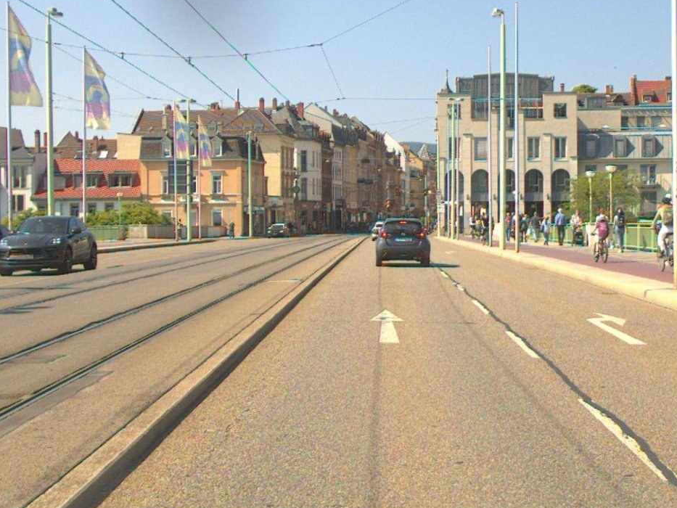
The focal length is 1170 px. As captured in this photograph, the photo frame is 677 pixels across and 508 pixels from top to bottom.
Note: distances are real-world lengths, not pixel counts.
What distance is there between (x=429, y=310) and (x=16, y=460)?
1236 cm

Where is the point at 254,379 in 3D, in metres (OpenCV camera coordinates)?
(-0.78, 1.12, 11.12)

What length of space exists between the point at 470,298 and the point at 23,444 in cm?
1485

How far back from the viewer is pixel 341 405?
9.56 meters

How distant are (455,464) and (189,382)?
352 centimetres

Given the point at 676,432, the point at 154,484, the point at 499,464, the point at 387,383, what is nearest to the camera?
the point at 154,484

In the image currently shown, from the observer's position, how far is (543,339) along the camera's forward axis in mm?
14749

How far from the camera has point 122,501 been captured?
6373 millimetres

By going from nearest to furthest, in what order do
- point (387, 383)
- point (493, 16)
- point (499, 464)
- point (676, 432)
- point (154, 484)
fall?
point (154, 484) < point (499, 464) < point (676, 432) < point (387, 383) < point (493, 16)

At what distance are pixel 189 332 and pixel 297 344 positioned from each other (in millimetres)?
1464

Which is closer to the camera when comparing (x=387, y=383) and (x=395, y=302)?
(x=387, y=383)

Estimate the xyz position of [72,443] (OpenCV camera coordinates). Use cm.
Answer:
(-167, 113, 757)

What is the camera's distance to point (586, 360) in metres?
12.5

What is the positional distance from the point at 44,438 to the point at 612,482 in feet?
11.9

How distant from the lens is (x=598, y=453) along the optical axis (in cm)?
758

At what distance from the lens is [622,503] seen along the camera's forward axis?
6.32m

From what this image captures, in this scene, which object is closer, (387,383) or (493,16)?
(387,383)

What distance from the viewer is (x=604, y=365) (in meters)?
12.1

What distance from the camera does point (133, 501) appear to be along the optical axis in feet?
21.1

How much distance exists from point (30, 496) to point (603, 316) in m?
13.2

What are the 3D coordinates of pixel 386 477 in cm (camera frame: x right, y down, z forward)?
(28, 125, 691)

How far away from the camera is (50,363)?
11.7 meters

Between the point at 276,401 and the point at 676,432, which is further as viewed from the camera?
the point at 276,401
